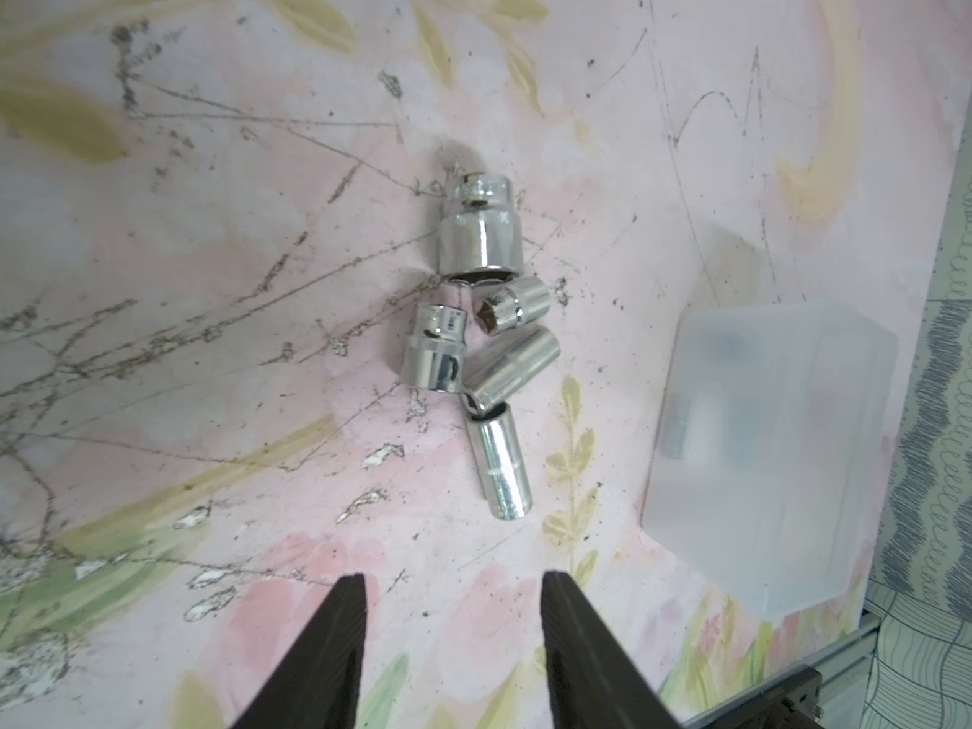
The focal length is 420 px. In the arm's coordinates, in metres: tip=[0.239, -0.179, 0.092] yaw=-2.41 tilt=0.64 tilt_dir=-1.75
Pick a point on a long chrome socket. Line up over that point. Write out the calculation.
Long chrome socket: at (533, 349)
Going straight down, the gripper lands at: (352, 486)
Gap right in the picture ≈ 0.076 m
Gap up in the picture ≈ 0.047 m
Picture right, in the arm's axes = (cos(yaw), sin(yaw)) = (cos(-2.41), sin(-2.41)) = (-0.744, -0.668)
Picture up, in the arm's axes = (-sin(yaw), cos(yaw)) = (0.668, -0.744)
Move = gap right × picture right + gap up × picture up = 0.076 × (-0.744, -0.668) + 0.047 × (0.668, -0.744) = (-0.025, -0.086) m
New position = tip + move = (0.239, -0.179) + (-0.025, -0.086) = (0.214, -0.265) m
Distance to move = √((-0.025)² + (-0.086)²) = 0.090 m
Lined up before moving (within 0.02 m)? 0.090 ≥ 0.02, so no
